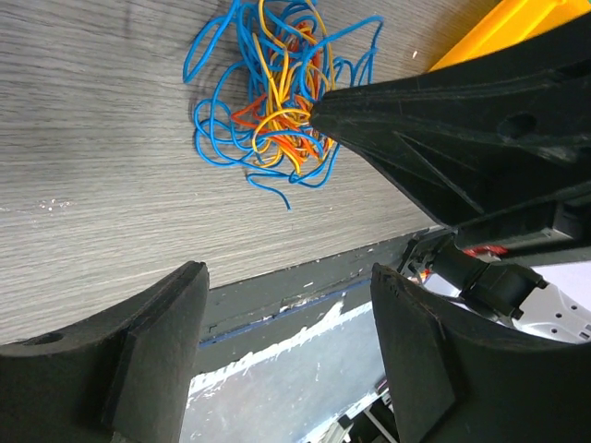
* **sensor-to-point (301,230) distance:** 30.2 centimeters.
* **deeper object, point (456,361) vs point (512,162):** Point (512,162).
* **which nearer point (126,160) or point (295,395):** Point (126,160).
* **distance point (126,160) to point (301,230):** 15.8 centimeters.
